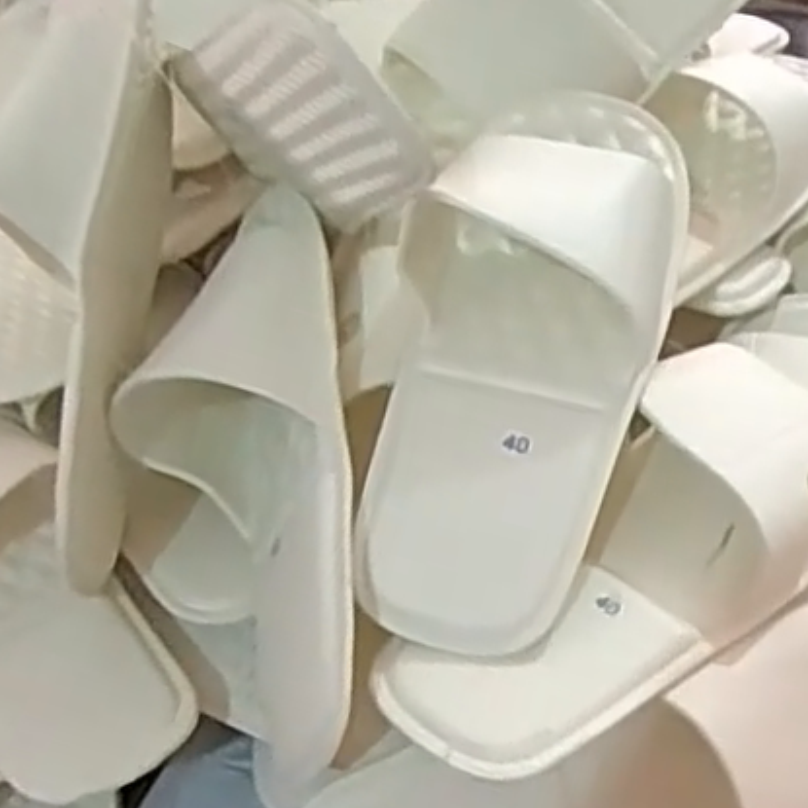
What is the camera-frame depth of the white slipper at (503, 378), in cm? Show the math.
Edges: (567, 93), (471, 656)
True size across the line of sight ≈ 23.0 cm
Size in the image = √((567 − 471)² + (656 − 93)²) = 571 px
Focal length ≈ 1190 px
Distance = focal length × true size ÷ size in the image = 1190 × 23.0 ÷ 571 = 47.9 cm
